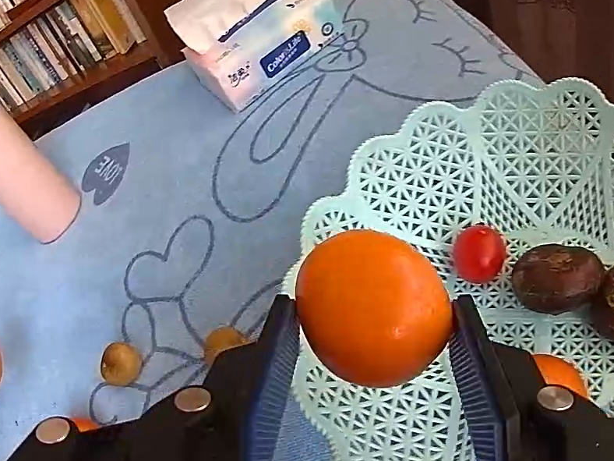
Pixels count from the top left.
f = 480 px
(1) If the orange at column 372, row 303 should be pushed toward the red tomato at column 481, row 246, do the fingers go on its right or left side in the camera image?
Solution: left
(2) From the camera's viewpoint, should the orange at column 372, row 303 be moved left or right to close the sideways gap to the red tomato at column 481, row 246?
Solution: right
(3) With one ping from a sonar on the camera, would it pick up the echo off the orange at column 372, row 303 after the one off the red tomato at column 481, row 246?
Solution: no
